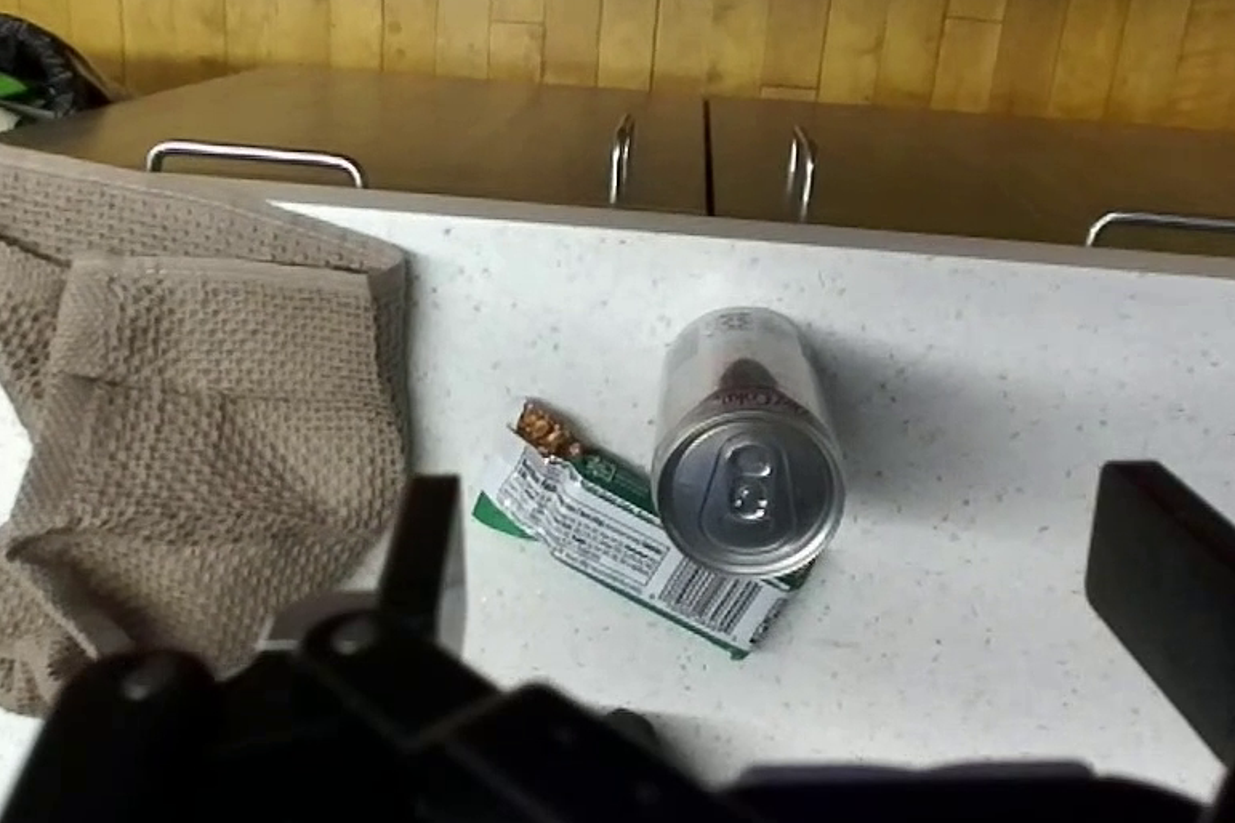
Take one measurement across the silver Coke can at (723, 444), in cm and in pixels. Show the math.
Real size: about 5.3 cm
Endpoints: (655, 452), (832, 433)
Size in pixels = sqrt((832 - 655)^2 + (452 - 433)^2) = 178 px
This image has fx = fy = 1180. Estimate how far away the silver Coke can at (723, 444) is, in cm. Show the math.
Depth = focal length * real size / size in pixels = 1180 * 5.3 / 178 = 35.1 cm
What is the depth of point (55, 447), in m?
0.42
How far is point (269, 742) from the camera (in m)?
0.11
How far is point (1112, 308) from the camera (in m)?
0.42
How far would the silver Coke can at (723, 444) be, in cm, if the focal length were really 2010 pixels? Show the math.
Depth = focal length * real size / size in pixels = 2010 * 5.3 / 178 = 59.8 cm
